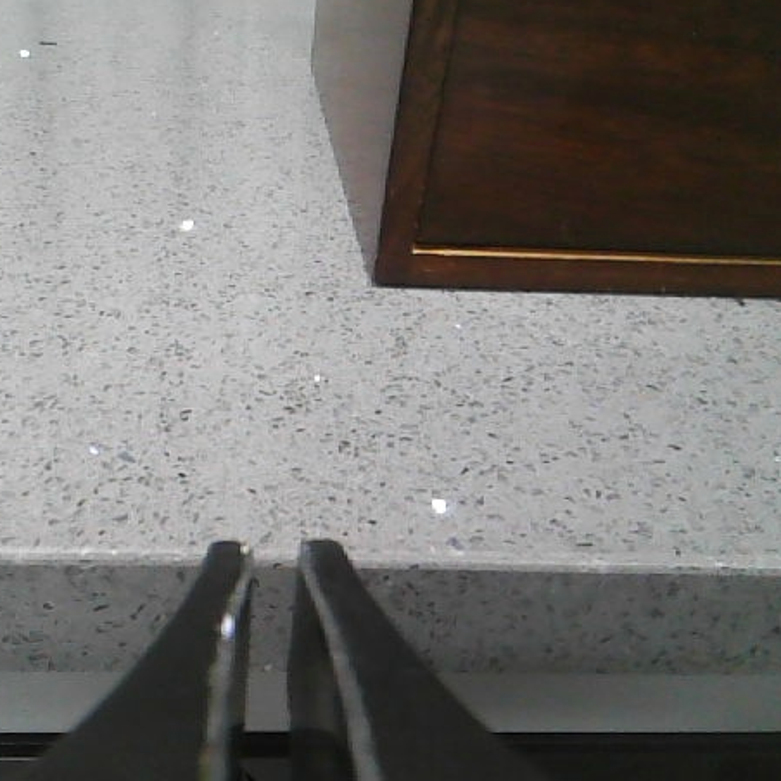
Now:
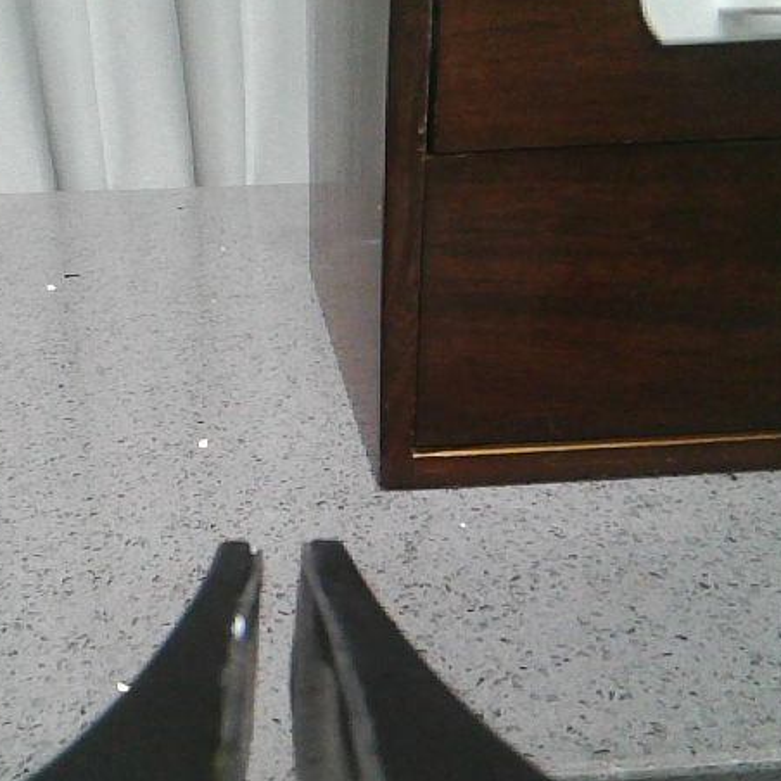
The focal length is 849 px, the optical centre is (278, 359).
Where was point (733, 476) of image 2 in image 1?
[741, 301]
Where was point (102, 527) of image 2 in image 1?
[74, 296]
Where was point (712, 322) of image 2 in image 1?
[757, 128]
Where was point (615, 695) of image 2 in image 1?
[603, 494]
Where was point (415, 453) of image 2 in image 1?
[415, 249]
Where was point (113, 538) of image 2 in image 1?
[85, 307]
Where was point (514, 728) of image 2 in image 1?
[496, 516]
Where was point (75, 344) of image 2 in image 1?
[49, 114]
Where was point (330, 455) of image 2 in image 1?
[322, 248]
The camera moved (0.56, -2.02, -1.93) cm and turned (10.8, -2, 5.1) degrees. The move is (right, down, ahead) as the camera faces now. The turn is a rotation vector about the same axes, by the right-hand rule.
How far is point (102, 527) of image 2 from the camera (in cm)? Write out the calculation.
Match in image 1: (74, 296)
Lens distortion: small
Without the rotation = (74, 296) rotated by (-10.8, 2, -5.1) degrees = (106, 473)
Shift in y = 473 - 527 = -54 px
Pixels from centre = 473 - 359 = 114 px
Depth = (focal length × move down - pixels from centre × move ahead) / shift = (849 × (-2.02) - 114 × (-1.93)) / (-54) = (-1714.98 - (-220.02)) / (-54) = -1494.96 / (-54) = 27.7 cm
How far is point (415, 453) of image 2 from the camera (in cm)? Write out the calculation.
Match in image 1: (415, 249)
Lens distortion: small
Without the rotation = (415, 249) rotated by (-10.8, 2, -5.1) degrees = (441, 396)
Shift in y = 396 - 453 = -57 px
Pixels from centre = 396 - 359 = 37 px
Depth = (focal length × move down - pixels from centre × move ahead) / shift = (849 × (-2.02) - 37 × (-1.93)) / (-57) = (-1714.98 - (-71.41)) / (-57) = -1643.57 / (-57) = 28.8 cm
